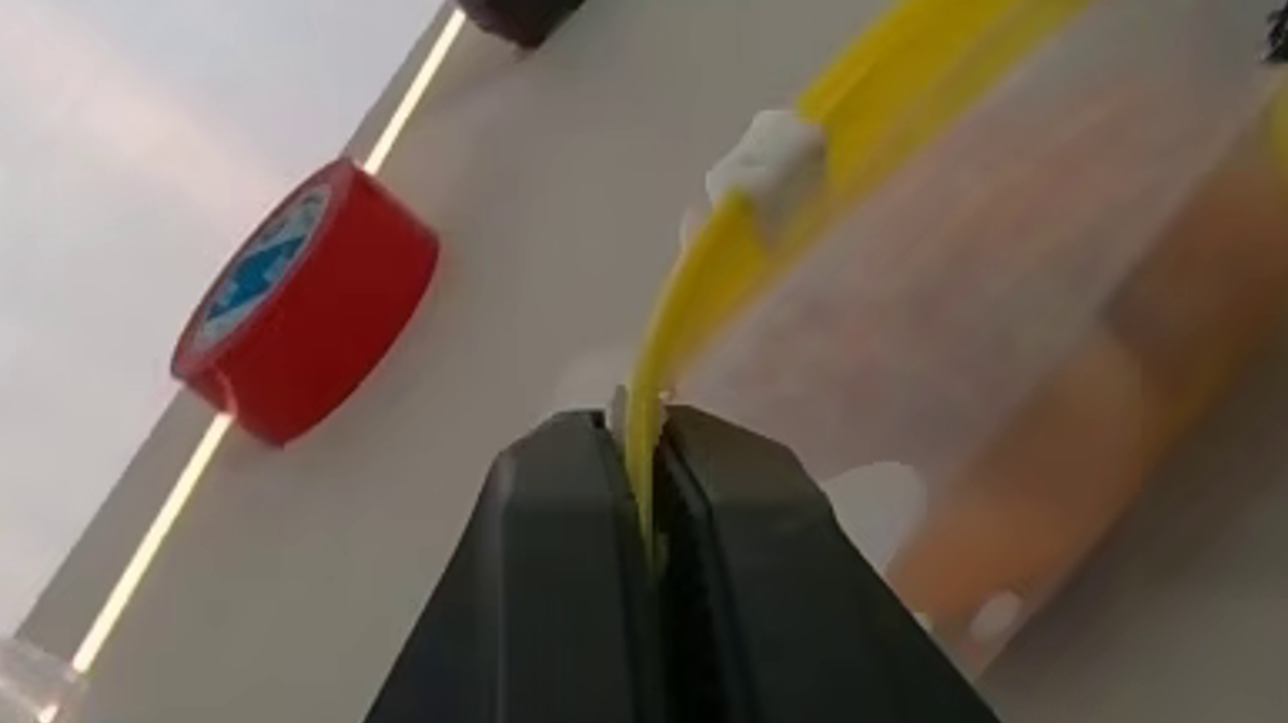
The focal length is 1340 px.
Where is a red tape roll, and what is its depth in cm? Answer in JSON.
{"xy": [309, 306], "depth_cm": 48.3}
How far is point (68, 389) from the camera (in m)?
0.857
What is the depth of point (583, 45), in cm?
53.3
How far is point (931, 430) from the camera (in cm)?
14.6
